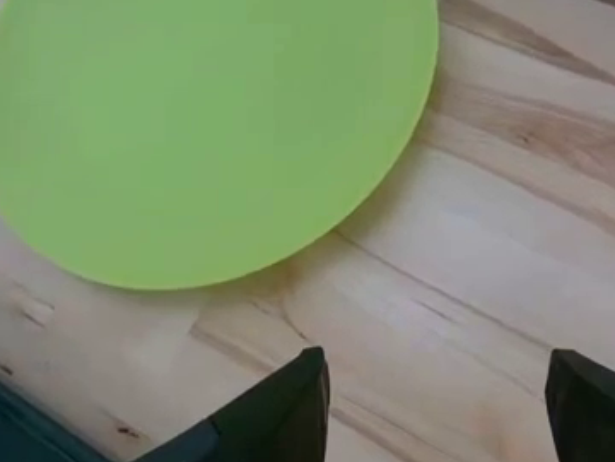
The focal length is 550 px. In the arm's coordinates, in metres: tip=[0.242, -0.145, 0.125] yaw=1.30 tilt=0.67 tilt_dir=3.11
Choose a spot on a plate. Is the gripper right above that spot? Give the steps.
Plate: pixel (193, 124)
Where the gripper would land: (471, 413)
Error right in the picture ~ -0.145 m
Error up in the picture ~ 0.155 m
Picture right, in the arm's axes = (cos(yaw), sin(yaw)) = (cos(1.30), sin(1.30)) = (0.267, 0.964)
Picture up, in the arm's axes = (-sin(yaw), cos(yaw)) = (-0.964, 0.267)
Move = error right * picture right + error up * picture up = -0.145 * (0.267, 0.964) + 0.155 * (-0.964, 0.267) = (-0.188, -0.098) m
Goal = tip + move = (0.242, -0.145) + (-0.188, -0.098) = (0.054, -0.243) m
Distance to move = sqrt((-0.188)**2 + (-0.098)**2) = 0.212 m
Lined up (within 0.02 m)? 0.212 >= 0.02, so no
